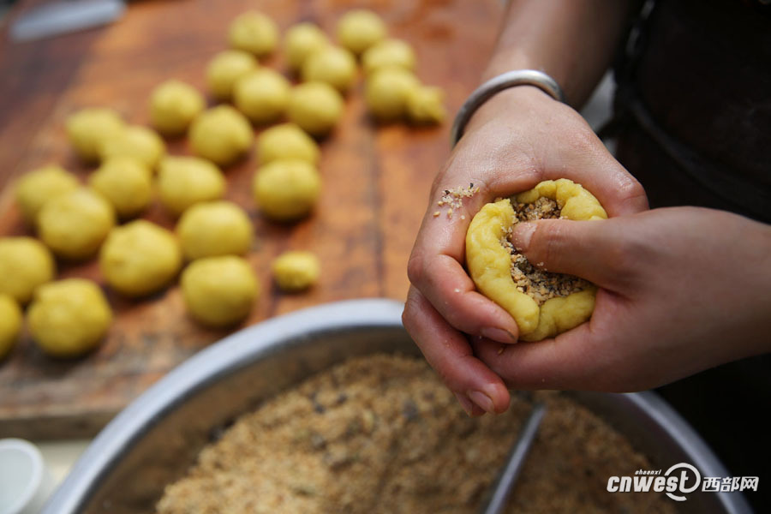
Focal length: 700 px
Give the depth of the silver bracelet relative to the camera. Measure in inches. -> Around 15.8 inches
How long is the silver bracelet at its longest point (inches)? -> Around 2.4 inches
